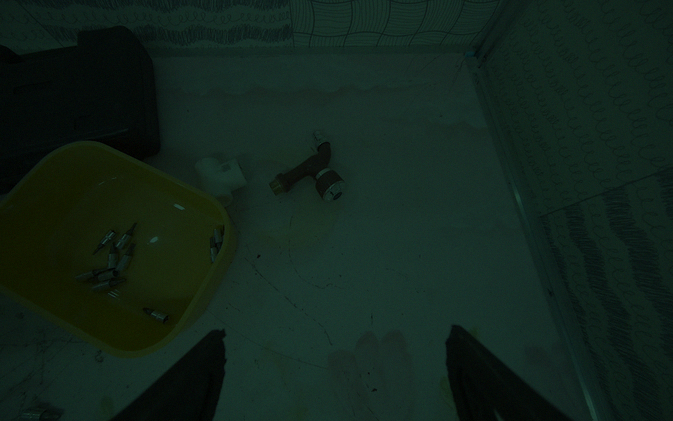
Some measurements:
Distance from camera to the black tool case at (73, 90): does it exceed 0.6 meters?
No.
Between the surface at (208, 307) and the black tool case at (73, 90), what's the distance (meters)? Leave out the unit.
0.317
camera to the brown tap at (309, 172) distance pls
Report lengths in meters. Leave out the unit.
0.339
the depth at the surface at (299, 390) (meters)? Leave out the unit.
0.274
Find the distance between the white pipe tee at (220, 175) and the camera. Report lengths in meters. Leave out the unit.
0.312
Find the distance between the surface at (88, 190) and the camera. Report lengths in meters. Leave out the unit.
0.320
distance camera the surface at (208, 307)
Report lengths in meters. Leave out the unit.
0.295
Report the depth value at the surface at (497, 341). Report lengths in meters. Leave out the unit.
0.303
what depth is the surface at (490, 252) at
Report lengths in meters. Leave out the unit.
0.340
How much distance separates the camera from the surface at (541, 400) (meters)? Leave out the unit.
0.061
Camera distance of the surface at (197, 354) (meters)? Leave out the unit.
0.079
